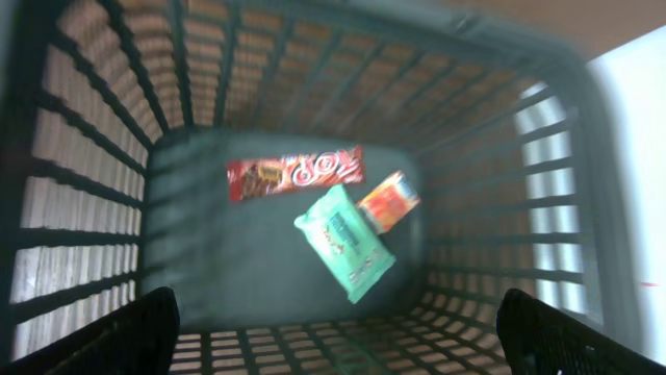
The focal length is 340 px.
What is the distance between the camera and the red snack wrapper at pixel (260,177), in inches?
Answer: Somewhere near 15.9 in.
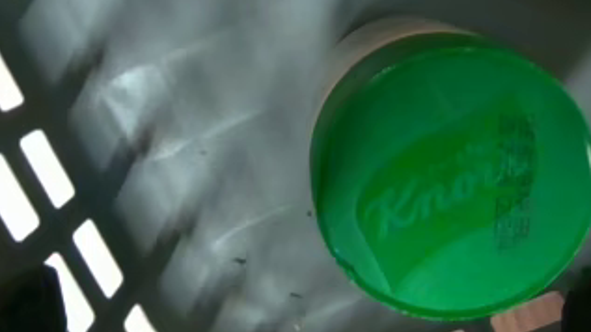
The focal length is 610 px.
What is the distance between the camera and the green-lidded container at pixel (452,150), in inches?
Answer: Somewhere near 5.4 in.
